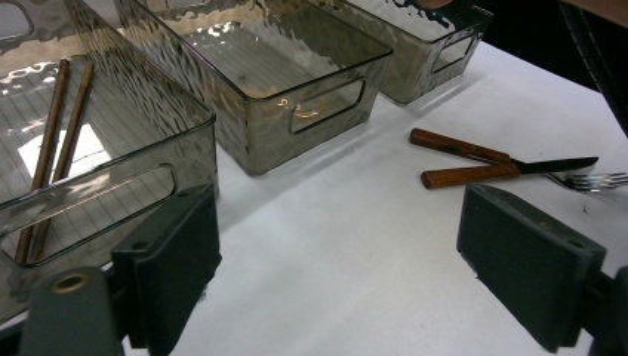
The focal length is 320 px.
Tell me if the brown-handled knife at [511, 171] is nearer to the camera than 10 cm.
No
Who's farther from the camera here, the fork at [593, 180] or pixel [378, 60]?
Looks like the fork at [593, 180].
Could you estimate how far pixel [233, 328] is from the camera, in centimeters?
That's 18.5 cm.
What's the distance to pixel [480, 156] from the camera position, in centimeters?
Maybe 31.1 cm.
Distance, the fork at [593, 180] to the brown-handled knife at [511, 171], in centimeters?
Around 9.8 cm.
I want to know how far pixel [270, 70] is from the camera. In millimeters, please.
376 mm, roughly.
